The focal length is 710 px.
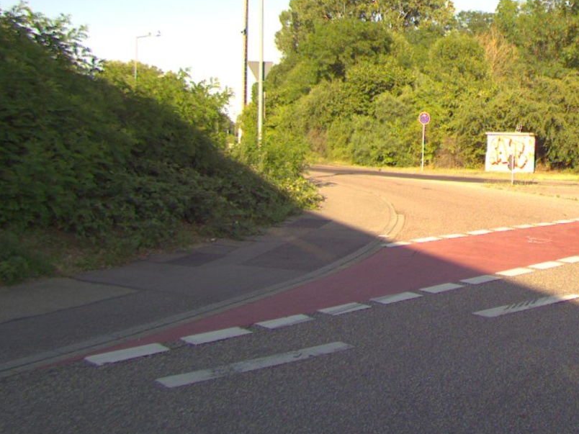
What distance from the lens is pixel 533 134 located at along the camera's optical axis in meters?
35.3

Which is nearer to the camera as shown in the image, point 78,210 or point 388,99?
point 78,210

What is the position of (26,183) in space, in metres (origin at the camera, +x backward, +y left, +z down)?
(-8.96, 2.92, -0.39)

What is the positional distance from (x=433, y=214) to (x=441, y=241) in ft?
11.8

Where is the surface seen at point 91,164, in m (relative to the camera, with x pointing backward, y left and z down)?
(-10.73, 2.66, -0.73)

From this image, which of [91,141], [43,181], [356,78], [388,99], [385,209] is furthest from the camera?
[356,78]

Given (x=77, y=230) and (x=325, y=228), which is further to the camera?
(x=325, y=228)

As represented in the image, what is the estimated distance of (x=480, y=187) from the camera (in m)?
23.3

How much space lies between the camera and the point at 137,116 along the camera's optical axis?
523 inches

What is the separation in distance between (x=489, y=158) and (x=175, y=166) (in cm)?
2630

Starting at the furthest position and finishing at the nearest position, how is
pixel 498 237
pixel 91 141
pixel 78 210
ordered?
1. pixel 498 237
2. pixel 91 141
3. pixel 78 210

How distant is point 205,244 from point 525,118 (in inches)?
1090

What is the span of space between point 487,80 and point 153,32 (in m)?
26.0

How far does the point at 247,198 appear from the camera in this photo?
1294 centimetres

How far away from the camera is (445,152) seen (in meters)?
39.6

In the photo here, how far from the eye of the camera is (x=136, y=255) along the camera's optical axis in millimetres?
9724

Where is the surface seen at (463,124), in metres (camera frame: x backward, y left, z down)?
(-38.30, -9.53, -4.83)

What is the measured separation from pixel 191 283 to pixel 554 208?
34.9 ft

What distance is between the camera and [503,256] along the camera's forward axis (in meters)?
9.60

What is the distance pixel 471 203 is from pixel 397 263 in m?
8.52

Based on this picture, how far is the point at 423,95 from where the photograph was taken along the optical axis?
42640 mm

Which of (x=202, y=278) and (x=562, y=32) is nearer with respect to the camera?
(x=202, y=278)

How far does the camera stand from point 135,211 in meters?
10.8
